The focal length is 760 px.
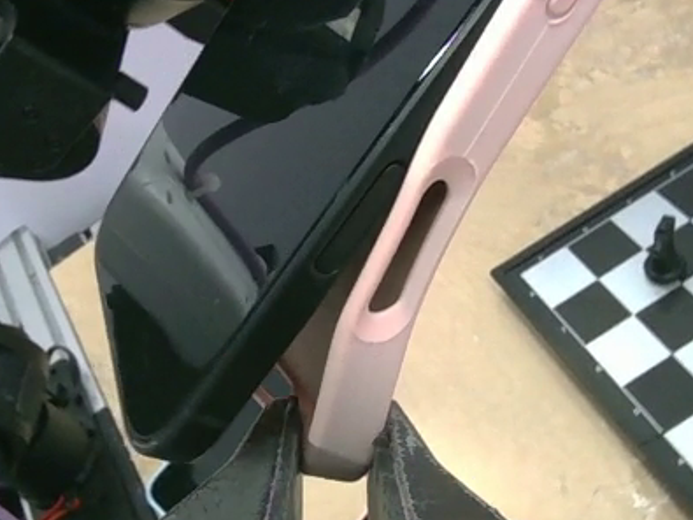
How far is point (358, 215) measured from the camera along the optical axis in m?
0.10

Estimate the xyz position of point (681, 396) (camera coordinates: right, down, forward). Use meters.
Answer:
(0.189, 0.077, 0.424)

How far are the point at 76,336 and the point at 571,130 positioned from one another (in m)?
0.45

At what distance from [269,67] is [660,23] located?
0.60 m

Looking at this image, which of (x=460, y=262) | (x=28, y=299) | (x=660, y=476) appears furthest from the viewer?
(x=28, y=299)

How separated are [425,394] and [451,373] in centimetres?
2.3

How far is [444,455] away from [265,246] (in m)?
0.39

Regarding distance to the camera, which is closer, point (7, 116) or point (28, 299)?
point (7, 116)

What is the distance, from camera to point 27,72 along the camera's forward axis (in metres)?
0.25

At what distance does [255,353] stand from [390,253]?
2.6cm

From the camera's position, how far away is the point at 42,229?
2.574 ft

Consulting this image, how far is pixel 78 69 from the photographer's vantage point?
253 millimetres

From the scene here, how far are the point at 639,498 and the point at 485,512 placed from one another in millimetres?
377

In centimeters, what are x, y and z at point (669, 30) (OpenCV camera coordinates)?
(26.2, -18.5, 63.2)

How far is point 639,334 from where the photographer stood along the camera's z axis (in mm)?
456

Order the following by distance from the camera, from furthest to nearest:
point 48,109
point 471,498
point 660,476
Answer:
point 660,476 > point 48,109 > point 471,498

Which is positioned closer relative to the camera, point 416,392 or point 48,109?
point 48,109

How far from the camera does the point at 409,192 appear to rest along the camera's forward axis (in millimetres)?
100

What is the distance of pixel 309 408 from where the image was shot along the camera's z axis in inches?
4.81

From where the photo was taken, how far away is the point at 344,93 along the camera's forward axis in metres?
0.11

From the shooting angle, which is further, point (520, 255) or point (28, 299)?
point (28, 299)

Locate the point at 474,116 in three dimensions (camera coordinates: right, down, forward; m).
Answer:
(0.016, -0.018, 0.096)

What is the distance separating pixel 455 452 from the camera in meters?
0.47
